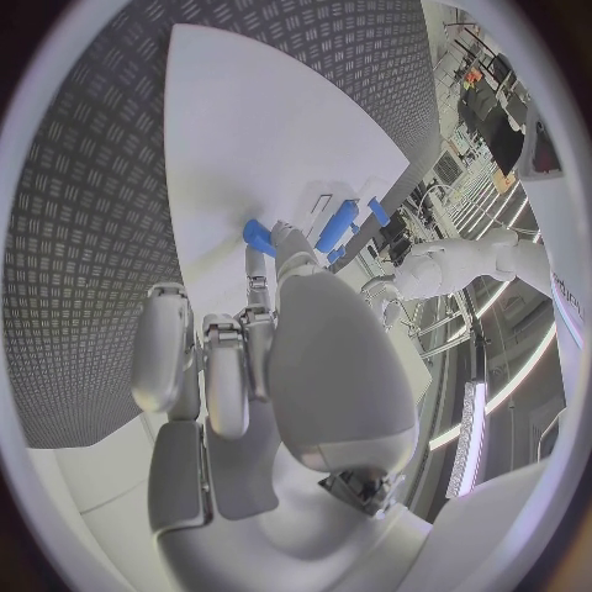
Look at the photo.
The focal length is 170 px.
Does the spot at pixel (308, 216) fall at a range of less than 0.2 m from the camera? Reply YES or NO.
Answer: YES
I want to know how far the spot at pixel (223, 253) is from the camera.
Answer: 0.127 m
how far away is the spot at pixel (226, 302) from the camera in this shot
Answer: 0.196 m
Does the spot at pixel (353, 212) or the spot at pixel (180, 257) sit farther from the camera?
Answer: the spot at pixel (353, 212)
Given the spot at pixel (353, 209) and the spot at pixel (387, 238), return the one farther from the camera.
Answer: the spot at pixel (387, 238)
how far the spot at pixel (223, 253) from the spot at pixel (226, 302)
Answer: 0.080 m
